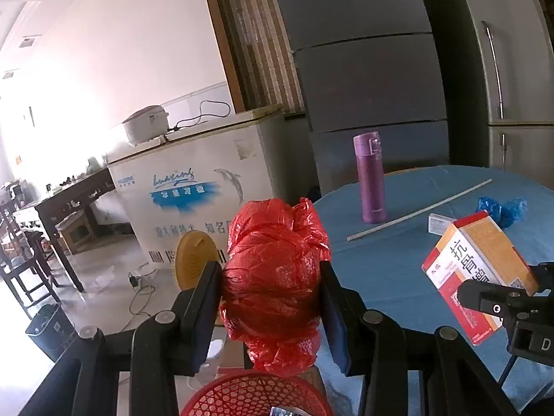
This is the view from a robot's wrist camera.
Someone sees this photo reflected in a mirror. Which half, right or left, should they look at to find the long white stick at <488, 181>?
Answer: left
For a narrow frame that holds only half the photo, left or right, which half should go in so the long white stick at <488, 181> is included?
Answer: right
